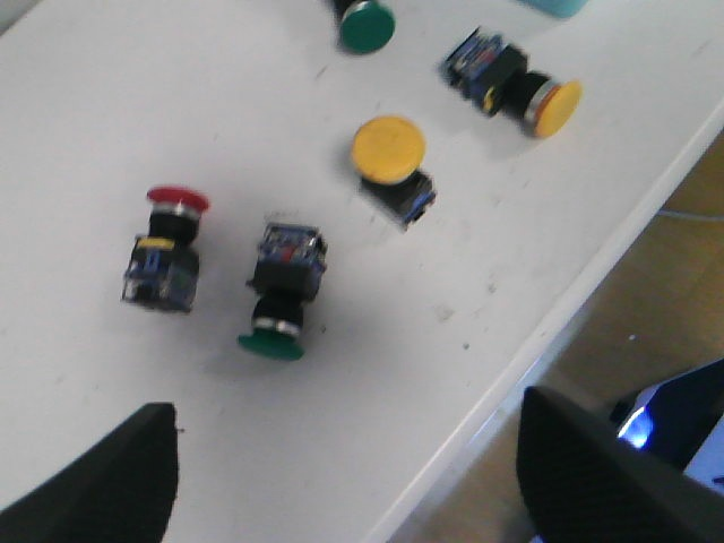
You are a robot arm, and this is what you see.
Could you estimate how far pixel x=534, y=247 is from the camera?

About 11.9 inches.

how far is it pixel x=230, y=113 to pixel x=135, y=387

About 6.9 inches.

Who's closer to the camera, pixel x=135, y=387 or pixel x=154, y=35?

Pixel x=135, y=387.

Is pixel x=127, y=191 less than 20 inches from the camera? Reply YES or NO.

YES.

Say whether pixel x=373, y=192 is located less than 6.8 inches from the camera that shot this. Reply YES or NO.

NO.

